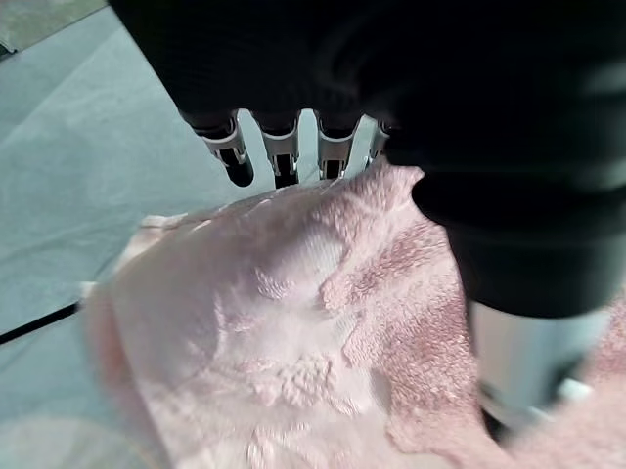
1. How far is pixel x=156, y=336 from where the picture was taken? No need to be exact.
roughly 18cm
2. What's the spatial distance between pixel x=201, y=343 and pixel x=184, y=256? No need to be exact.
roughly 5cm
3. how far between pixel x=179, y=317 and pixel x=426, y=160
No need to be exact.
roughly 17cm
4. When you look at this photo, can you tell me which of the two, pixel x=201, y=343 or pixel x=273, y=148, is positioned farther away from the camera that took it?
pixel x=201, y=343
